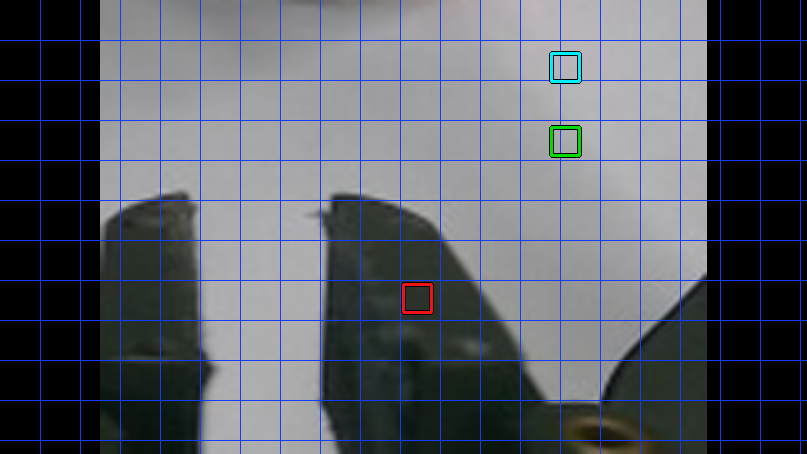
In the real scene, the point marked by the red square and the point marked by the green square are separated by six inches, point to point.
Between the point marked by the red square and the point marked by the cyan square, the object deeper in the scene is the point marked by the cyan square.
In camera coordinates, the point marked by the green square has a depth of nine inches.
